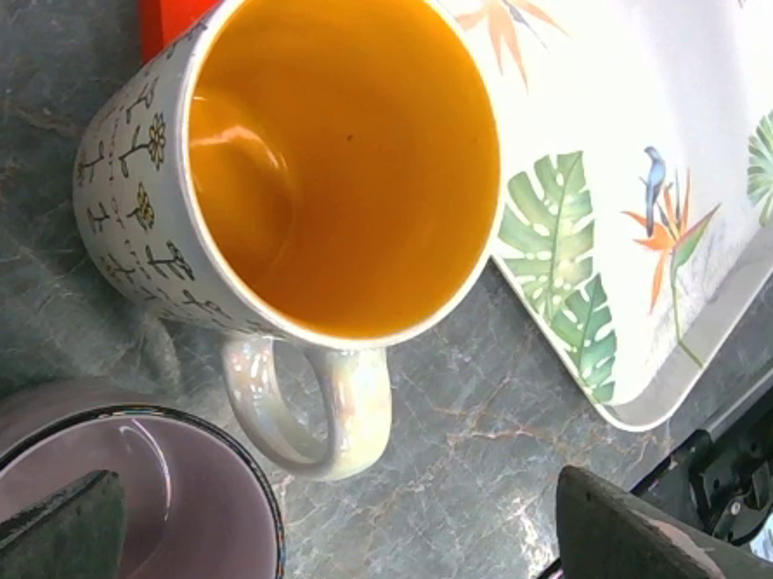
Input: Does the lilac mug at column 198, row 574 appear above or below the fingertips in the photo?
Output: below
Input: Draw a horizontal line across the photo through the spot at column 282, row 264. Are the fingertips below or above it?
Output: below
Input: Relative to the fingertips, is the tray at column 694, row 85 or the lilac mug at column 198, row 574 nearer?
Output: the lilac mug
